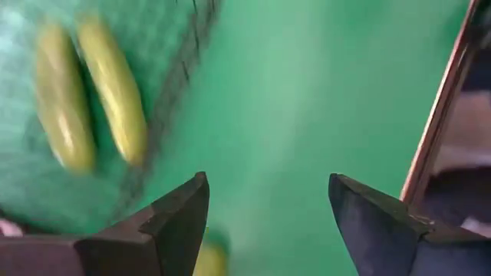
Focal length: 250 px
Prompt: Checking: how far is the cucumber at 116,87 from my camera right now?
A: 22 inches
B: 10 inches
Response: B

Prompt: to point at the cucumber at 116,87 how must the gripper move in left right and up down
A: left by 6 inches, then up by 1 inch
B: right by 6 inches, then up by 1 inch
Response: A

